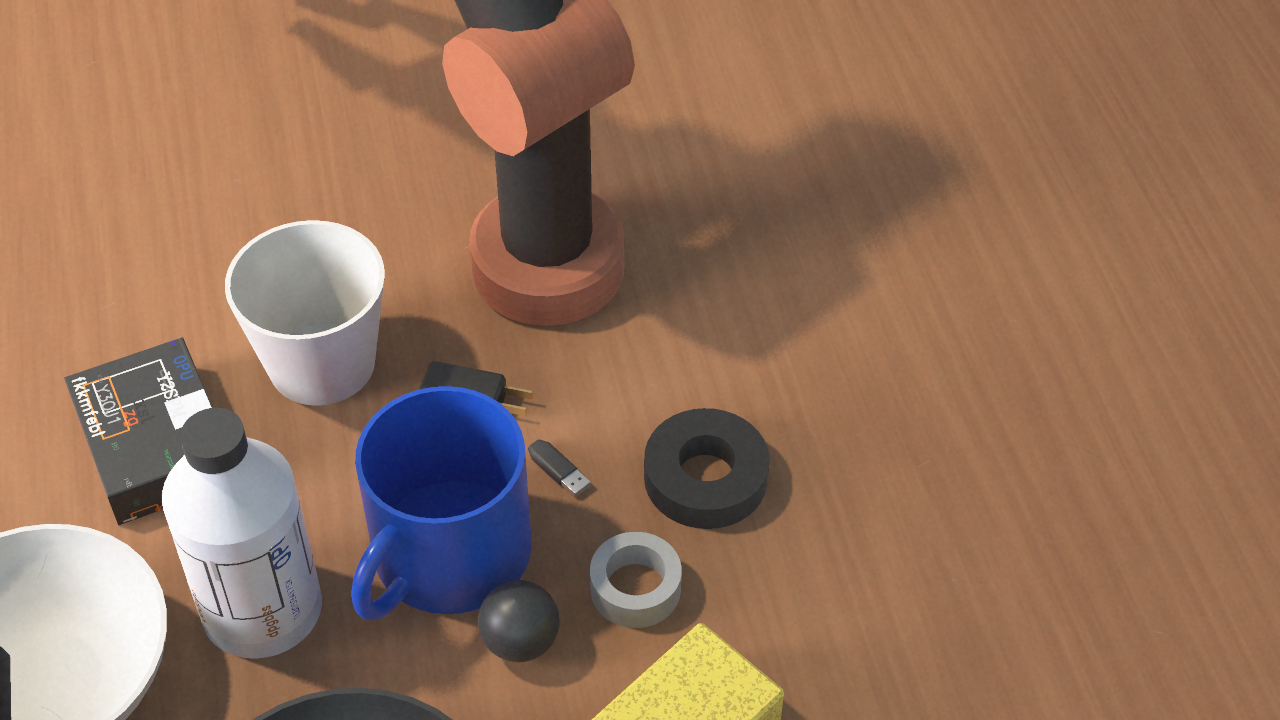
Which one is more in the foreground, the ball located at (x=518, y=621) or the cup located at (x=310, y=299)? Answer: the ball
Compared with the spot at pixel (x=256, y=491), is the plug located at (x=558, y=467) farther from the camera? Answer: yes
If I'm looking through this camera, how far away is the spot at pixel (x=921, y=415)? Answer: 1094 millimeters
